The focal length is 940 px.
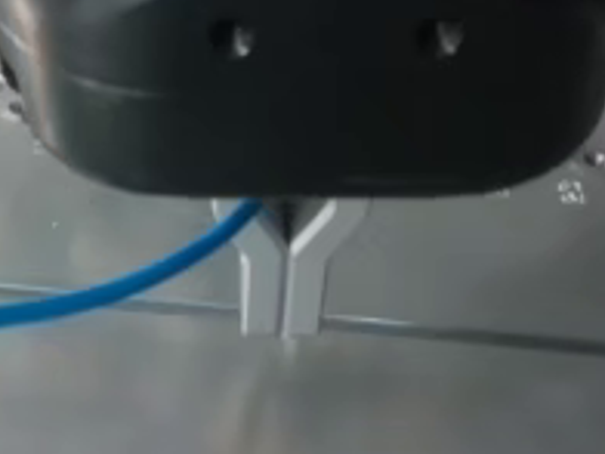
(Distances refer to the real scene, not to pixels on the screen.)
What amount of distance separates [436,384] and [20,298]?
0.305ft

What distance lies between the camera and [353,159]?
0.087 m

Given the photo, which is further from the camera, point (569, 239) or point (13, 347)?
point (569, 239)

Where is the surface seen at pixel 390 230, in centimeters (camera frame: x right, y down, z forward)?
(2.2, 0.1, 23.7)

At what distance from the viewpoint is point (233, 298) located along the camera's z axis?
21.3 cm

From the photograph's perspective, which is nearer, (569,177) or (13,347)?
(13,347)

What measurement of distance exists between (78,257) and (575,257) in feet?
0.398

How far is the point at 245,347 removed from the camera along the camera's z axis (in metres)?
0.202

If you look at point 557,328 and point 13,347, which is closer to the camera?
point 13,347

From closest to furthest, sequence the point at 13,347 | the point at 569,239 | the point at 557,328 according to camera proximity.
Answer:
the point at 13,347 < the point at 557,328 < the point at 569,239

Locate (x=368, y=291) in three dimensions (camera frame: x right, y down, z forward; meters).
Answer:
(0.015, 0.015, 0.220)

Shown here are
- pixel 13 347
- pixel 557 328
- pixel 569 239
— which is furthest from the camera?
pixel 569 239

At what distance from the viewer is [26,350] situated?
0.193 metres

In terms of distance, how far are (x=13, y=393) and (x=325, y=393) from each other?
64 millimetres

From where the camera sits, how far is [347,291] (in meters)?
0.219

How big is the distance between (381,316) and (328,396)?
0.027m

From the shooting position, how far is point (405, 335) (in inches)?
8.32

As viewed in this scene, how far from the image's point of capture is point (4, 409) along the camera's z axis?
0.593 feet

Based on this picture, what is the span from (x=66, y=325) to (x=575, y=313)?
0.117m

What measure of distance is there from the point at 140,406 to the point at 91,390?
0.011 meters

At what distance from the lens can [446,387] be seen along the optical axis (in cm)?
20.2

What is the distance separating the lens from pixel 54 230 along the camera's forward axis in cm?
22.0

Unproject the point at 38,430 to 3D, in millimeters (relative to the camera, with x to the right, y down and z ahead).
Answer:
(-52, 40, 178)
